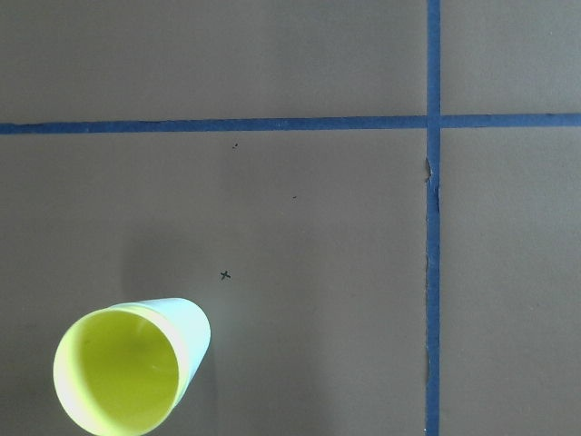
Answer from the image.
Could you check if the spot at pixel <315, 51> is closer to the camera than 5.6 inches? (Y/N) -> N
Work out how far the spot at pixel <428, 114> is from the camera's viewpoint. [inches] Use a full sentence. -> The spot at pixel <428, 114> has a depth from the camera of 13 inches.
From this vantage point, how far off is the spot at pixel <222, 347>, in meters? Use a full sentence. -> The spot at pixel <222, 347> has a depth from the camera of 0.34 meters.
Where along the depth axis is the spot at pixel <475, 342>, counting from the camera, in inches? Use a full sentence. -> The z-distance from the camera to the spot at pixel <475, 342> is 13 inches.
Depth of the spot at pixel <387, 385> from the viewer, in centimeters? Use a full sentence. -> The spot at pixel <387, 385> appears at a camera distance of 33 centimeters.
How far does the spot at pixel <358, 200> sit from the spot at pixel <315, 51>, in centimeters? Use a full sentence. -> The distance of the spot at pixel <315, 51> from the spot at pixel <358, 200> is about 13 centimeters.
